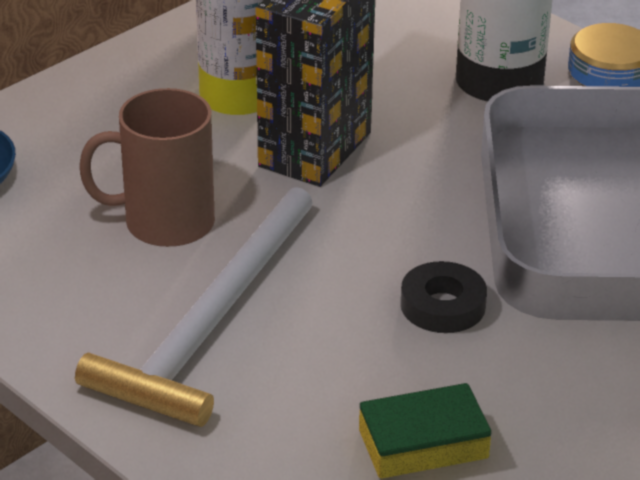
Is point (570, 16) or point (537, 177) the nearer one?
point (537, 177)

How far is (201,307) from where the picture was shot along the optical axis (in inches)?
58.27

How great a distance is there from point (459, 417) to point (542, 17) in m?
0.504

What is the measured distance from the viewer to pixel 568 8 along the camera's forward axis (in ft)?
10.398

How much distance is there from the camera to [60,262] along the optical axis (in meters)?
1.565

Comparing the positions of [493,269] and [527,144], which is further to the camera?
[527,144]

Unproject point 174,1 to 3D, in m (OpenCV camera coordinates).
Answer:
(-0.169, -0.277, 2.109)

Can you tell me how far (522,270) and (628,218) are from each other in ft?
0.559

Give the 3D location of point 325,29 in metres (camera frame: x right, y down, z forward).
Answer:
(0.005, -0.181, 1.558)

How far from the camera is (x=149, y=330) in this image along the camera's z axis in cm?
149.6

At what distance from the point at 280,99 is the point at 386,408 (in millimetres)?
359

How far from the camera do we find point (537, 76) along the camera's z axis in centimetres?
176.6

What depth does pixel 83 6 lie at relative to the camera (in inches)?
79.02

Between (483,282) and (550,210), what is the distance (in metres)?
0.142

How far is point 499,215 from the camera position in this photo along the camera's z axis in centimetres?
154.7

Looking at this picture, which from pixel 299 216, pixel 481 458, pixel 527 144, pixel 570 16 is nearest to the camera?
pixel 481 458

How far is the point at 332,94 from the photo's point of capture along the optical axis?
5.296ft
